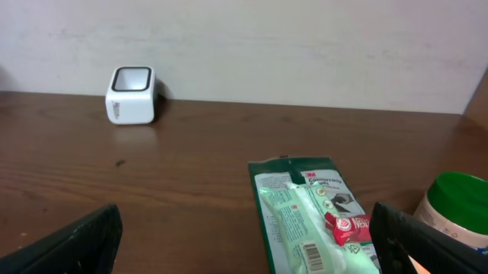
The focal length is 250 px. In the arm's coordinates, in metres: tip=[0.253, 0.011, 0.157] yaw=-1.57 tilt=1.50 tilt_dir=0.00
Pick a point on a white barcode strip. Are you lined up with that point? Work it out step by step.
White barcode strip: pixel (314, 262)
Where the gripper would land if lowered straight down: below the picture
Error right in the picture ≈ 0.069 m
Error up in the picture ≈ 0.077 m
Picture right, in the arm's axes = (cos(yaw), sin(yaw)) = (cos(-1.57), sin(-1.57)) = (0.001, -1.000)
Picture up, in the arm's axes = (-sin(yaw), cos(yaw)) = (1.000, 0.001)
Move = error right × picture right + error up × picture up = 0.069 × (0.001, -1.000) + 0.077 × (1.000, 0.001) = (0.077, -0.069) m
Goal = tip + move = (0.253, 0.011) + (0.077, -0.069) = (0.330, -0.058) m
Length of the move = √(0.077² + (-0.069)²) = 0.103 m
Lined up (within 0.02 m)? 0.103 ≥ 0.02, so no
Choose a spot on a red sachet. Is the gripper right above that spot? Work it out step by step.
Red sachet: pixel (349, 228)
Where the gripper would land if lowered straight down: below the picture
Error right in the picture ≈ 0.104 m
Error up in the picture ≈ 0.097 m
Picture right, in the arm's axes = (cos(yaw), sin(yaw)) = (cos(-1.57), sin(-1.57)) = (0.001, -1.000)
Picture up, in the arm's axes = (-sin(yaw), cos(yaw)) = (1.000, 0.001)
Move = error right × picture right + error up × picture up = 0.104 × (0.001, -1.000) + 0.097 × (1.000, 0.001) = (0.097, -0.104) m
Goal = tip + move = (0.253, 0.011) + (0.097, -0.104) = (0.350, -0.093) m
Length of the move = √(0.097² + (-0.104)²) = 0.142 m
Lined up (within 0.02 m)? 0.142 ≥ 0.02, so no
